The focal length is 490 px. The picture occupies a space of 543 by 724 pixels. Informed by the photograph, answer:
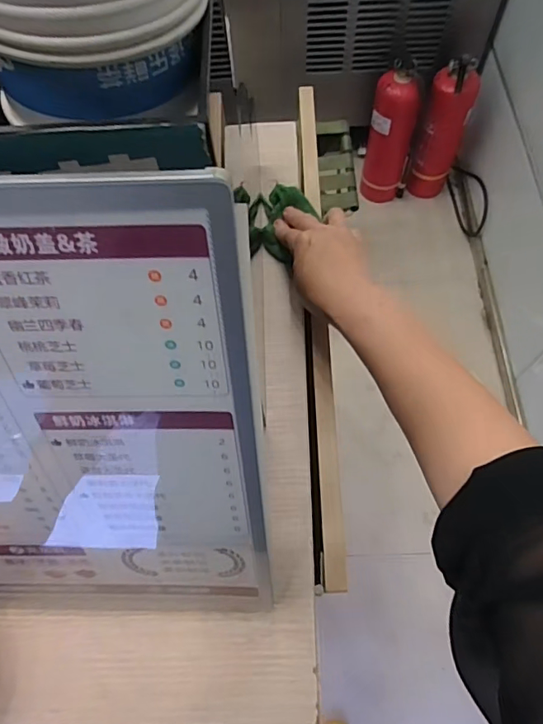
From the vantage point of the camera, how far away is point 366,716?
1.02 m

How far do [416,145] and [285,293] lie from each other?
3.654 feet

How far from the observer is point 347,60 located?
131.4 cm

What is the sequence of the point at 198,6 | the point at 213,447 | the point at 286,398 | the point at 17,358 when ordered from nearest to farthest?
the point at 198,6 → the point at 17,358 → the point at 213,447 → the point at 286,398

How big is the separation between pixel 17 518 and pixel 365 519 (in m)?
0.94

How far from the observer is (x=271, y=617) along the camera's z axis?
0.36 meters

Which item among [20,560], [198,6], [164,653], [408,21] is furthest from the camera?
[408,21]

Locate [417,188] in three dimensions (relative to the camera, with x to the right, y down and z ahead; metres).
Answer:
(0.445, -0.531, 1.510)

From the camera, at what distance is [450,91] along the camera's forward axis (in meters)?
1.23

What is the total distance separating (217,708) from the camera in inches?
13.60

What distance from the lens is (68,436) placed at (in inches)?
9.34

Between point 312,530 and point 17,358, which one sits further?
point 312,530

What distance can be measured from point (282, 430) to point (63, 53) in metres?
0.32

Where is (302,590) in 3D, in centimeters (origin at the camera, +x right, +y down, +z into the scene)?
(2.3, 17.3, 37.4)

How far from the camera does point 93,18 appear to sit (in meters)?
0.16

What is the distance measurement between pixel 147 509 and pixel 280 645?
165mm

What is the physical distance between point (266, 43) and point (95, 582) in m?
1.36

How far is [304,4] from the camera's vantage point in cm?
121.0

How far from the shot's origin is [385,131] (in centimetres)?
132.7

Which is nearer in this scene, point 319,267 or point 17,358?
point 17,358

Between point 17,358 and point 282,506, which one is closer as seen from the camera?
point 17,358

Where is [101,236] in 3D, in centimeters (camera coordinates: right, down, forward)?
(-5.8, -4.3, 16.8)

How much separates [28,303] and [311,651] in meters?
0.31
